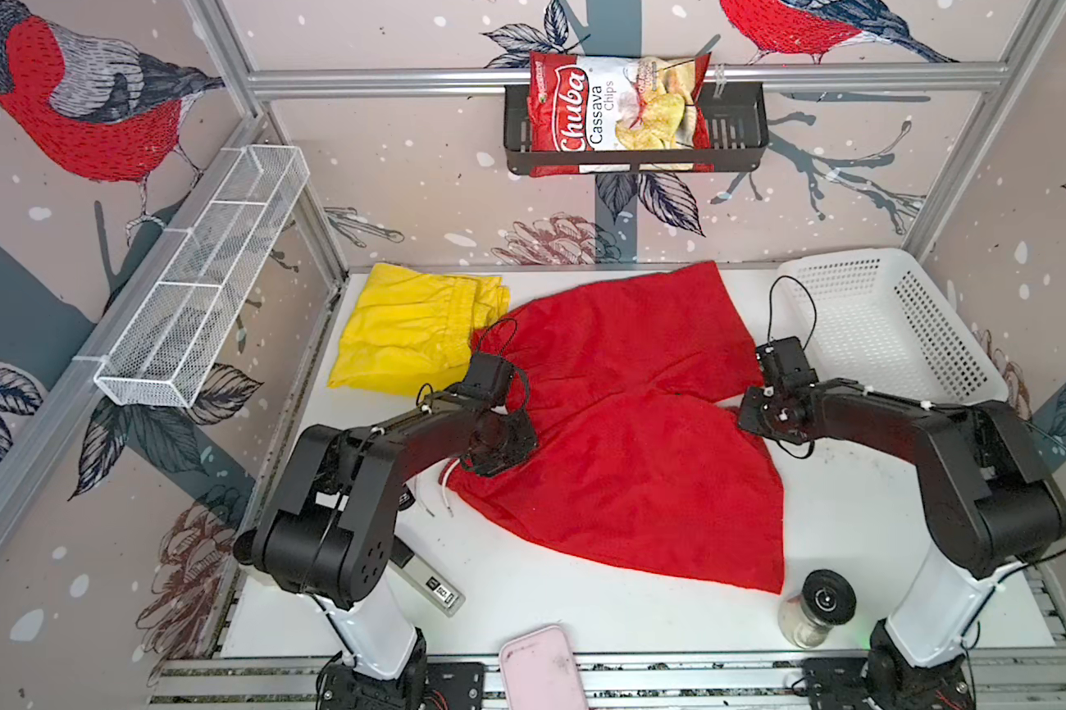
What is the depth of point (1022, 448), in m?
0.52
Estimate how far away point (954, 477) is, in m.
0.50
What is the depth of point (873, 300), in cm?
116.7
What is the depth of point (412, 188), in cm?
114.7
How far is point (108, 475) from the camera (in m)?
0.70
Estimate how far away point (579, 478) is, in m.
0.93
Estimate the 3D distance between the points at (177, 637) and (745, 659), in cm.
75.6
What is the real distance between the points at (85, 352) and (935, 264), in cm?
138.2
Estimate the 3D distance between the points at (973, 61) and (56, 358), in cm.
132.2
